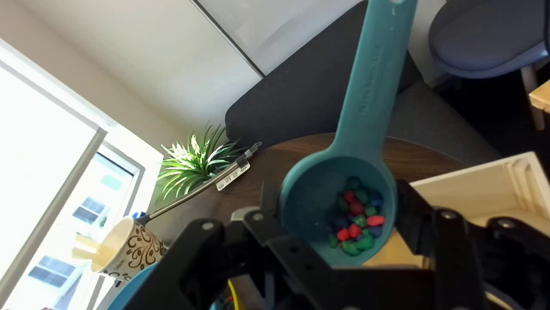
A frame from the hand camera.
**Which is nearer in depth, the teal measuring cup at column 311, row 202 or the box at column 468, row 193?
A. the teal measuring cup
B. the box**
A. the teal measuring cup

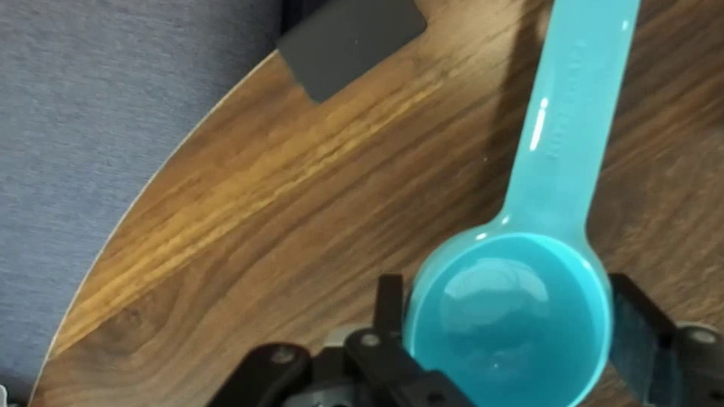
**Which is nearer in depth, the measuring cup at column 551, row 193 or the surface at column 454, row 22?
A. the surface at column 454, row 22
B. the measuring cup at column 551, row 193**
B. the measuring cup at column 551, row 193

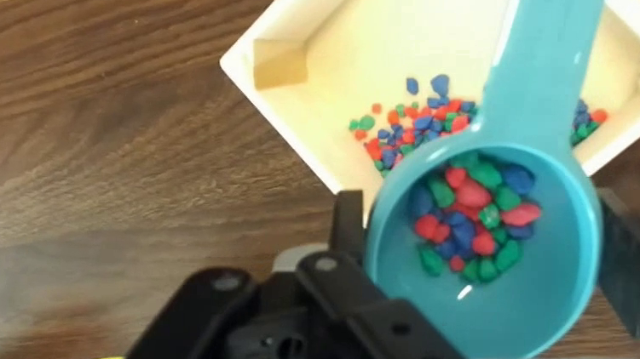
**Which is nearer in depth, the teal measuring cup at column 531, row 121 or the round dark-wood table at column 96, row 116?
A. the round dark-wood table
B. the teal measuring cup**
B. the teal measuring cup

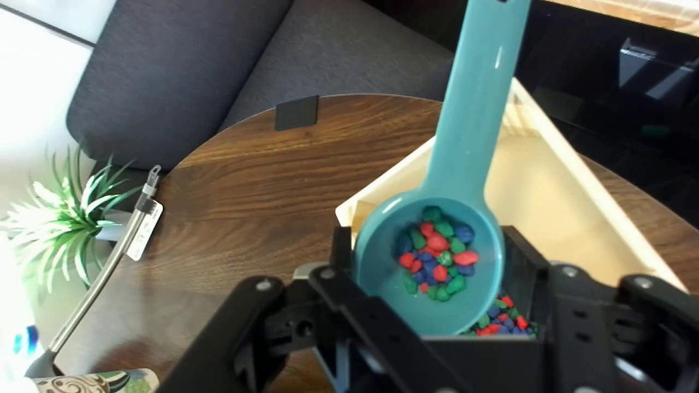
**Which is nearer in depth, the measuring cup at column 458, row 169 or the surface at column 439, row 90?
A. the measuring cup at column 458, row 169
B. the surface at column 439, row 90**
A. the measuring cup at column 458, row 169

